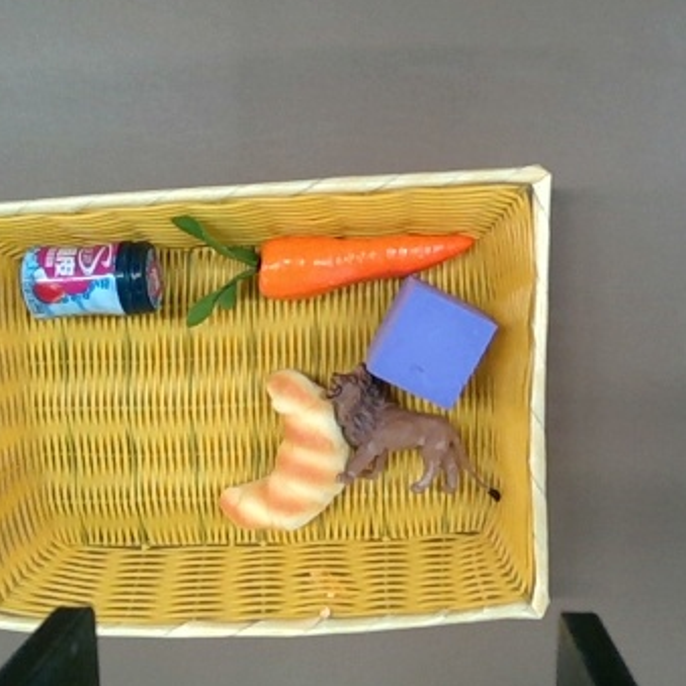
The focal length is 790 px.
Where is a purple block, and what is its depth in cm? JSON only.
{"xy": [430, 343], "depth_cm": 48.2}
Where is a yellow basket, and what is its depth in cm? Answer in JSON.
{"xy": [102, 434], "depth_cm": 55.9}
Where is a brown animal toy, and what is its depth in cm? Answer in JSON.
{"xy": [379, 427], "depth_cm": 52.2}
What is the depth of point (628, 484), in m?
0.564
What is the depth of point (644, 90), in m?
0.520
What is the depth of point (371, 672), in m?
0.592
